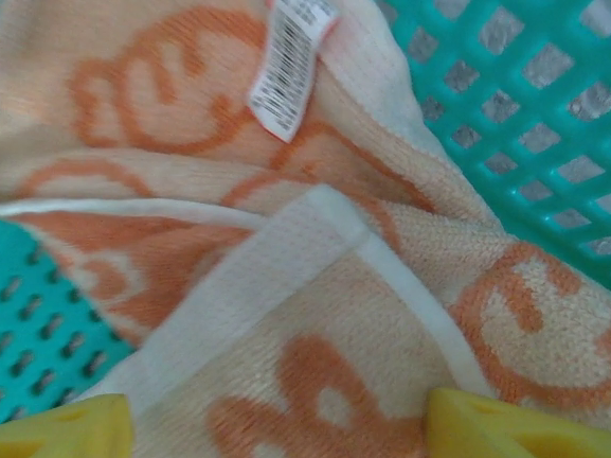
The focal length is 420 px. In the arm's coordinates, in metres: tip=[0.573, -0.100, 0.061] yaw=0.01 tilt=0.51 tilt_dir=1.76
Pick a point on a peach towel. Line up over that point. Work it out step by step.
Peach towel: pixel (304, 350)
Where the gripper would land: (278, 411)
Offset right in the image ~ 0.006 m
Offset up in the image ~ 0.013 m
Image right, in the arm's axes = (cos(yaw), sin(yaw)) = (cos(0.01), sin(0.01)) = (1.000, 0.010)
Image up, in the arm's axes = (-sin(yaw), cos(yaw)) = (-0.010, 1.000)
Move = offset right * image right + offset up * image up = 0.006 * (1.000, 0.010) + 0.013 * (-0.010, 1.000) = (0.006, 0.013) m
Goal = tip + move = (0.573, -0.100) + (0.006, 0.013) = (0.579, -0.087) m
Length of the move = sqrt(0.006**2 + 0.013**2) = 0.014 m
Lined up to begin with (within 0.02 m)? 0.014 < 0.02, so yes
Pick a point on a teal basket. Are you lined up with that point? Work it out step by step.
Teal basket: pixel (526, 95)
Where the gripper would land: (278, 411)
Offset right in the image ~ 0.053 m
Offset up in the image ~ 0.064 m
Image right, in the arm's axes = (cos(yaw), sin(yaw)) = (cos(0.01), sin(0.01)) = (1.000, 0.010)
Image up, in the arm's axes = (-sin(yaw), cos(yaw)) = (-0.010, 1.000)
Move = offset right * image right + offset up * image up = 0.053 * (1.000, 0.010) + 0.064 * (-0.010, 1.000) = (0.052, 0.065) m
Goal = tip + move = (0.573, -0.100) + (0.052, 0.065) = (0.625, -0.035) m
Length of the move = sqrt(0.052**2 + 0.065**2) = 0.083 m
Lined up (within 0.02 m)? 0.083 >= 0.02, so no
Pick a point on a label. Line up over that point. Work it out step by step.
Label: pixel (288, 69)
Where the gripper would land: (278, 411)
Offset right in the image ~ 0.005 m
Offset up in the image ~ 0.079 m
Image right, in the arm's axes = (cos(yaw), sin(yaw)) = (cos(0.01), sin(0.01)) = (1.000, 0.010)
Image up, in the arm's axes = (-sin(yaw), cos(yaw)) = (-0.010, 1.000)
Move = offset right * image right + offset up * image up = 0.005 * (1.000, 0.010) + 0.079 * (-0.010, 1.000) = (0.004, 0.079) m
Goal = tip + move = (0.573, -0.100) + (0.004, 0.079) = (0.577, -0.021) m
Length of the move = sqrt(0.004**2 + 0.079**2) = 0.079 m
Lined up to begin with (within 0.02 m)? 0.079 >= 0.02, so no
